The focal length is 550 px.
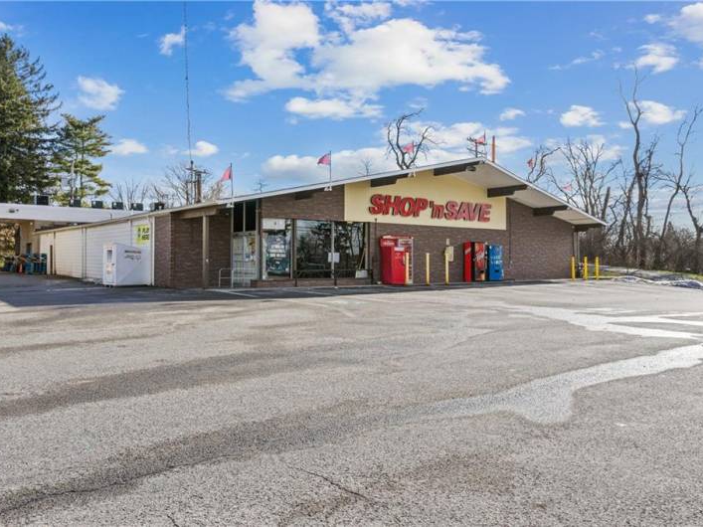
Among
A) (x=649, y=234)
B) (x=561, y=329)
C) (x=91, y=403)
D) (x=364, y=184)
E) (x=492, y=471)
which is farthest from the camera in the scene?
(x=649, y=234)

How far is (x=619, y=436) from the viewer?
411 cm

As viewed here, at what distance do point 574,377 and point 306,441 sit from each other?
3.41m

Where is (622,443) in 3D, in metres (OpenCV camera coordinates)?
(1.93, 1.29, 3.95)

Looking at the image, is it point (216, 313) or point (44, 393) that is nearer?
point (44, 393)

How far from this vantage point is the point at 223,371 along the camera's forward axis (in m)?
6.04

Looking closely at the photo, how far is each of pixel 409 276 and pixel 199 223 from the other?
8.81 metres

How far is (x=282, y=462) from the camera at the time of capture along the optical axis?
3.48m

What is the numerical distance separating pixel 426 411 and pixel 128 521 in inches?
103

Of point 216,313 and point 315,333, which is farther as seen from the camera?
point 216,313

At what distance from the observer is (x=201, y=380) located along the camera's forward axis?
5.62 meters

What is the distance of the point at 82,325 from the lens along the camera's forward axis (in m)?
9.45

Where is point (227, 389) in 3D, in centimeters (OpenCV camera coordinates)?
(-120, 122, 527)

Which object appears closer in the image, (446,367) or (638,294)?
(446,367)

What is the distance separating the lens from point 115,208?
35473mm

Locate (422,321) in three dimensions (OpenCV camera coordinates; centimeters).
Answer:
(135, 111, 1051)

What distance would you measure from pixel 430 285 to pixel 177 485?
65.7 ft

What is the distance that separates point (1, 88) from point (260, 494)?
52.6m

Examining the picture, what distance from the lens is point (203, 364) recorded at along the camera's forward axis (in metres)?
6.39

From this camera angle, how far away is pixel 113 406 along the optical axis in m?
4.67

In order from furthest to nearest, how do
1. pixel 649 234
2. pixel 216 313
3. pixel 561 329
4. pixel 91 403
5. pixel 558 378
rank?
1. pixel 649 234
2. pixel 216 313
3. pixel 561 329
4. pixel 558 378
5. pixel 91 403

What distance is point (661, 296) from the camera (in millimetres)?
17798

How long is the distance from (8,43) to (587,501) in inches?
2454
